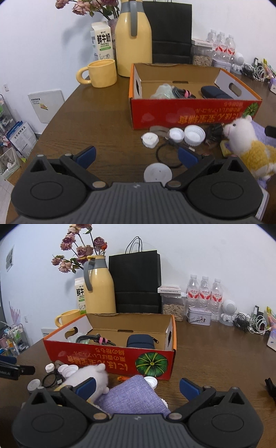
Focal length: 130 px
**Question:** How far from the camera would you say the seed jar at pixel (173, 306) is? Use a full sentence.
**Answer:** The range from the camera to the seed jar at pixel (173, 306) is 52.6 cm.

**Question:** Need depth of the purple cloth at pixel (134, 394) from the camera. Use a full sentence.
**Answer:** The depth of the purple cloth at pixel (134, 394) is 18.1 cm.

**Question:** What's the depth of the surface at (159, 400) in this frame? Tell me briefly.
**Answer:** The depth of the surface at (159, 400) is 16.7 cm.

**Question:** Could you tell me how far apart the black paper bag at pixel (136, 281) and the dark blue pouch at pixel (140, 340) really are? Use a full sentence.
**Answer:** The segment joining the black paper bag at pixel (136, 281) and the dark blue pouch at pixel (140, 340) has a length of 36.3 cm.

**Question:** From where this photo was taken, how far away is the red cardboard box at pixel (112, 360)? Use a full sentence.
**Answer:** The distance from the camera to the red cardboard box at pixel (112, 360) is 24.3 cm.

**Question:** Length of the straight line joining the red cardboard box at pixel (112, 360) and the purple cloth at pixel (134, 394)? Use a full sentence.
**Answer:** distance from the red cardboard box at pixel (112, 360) to the purple cloth at pixel (134, 394) is roughly 8.9 cm

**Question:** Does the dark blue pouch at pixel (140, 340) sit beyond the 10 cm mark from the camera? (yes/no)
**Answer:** yes

